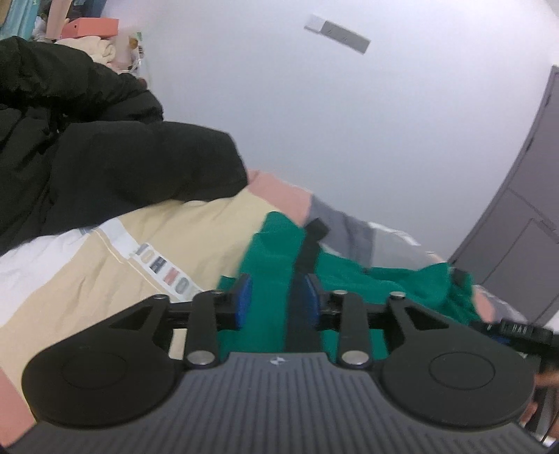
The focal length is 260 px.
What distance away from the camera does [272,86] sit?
1299 mm

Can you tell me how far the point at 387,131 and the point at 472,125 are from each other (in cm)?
59.1

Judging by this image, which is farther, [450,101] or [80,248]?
[450,101]

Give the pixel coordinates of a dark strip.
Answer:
(300, 314)

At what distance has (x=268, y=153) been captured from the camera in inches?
58.54

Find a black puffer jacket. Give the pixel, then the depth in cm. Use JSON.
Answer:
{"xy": [104, 158], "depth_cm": 29.3}

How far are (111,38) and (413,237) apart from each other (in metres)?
2.42

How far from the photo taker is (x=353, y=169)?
145.6 cm

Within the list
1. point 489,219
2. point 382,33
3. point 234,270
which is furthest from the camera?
point 489,219

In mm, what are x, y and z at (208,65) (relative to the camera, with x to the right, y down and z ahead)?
(-408, -832, 1275)

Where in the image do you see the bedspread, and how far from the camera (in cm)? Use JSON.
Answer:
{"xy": [87, 279], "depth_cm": 21.8}

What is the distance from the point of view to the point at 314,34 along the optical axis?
1.13 m

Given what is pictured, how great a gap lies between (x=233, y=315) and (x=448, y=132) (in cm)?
162.0

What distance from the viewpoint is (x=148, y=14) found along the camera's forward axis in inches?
43.74

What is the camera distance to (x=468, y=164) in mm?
1311

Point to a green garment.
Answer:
(269, 252)

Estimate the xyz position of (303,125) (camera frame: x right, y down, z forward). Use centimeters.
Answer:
(12.9, -47.5, 138.4)

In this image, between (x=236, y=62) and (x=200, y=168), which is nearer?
(x=200, y=168)

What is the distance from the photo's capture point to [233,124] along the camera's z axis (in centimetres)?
143.1

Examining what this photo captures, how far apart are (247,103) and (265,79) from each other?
17.0cm

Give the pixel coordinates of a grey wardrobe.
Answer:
[524, 226]

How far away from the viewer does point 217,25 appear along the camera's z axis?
114.9 centimetres
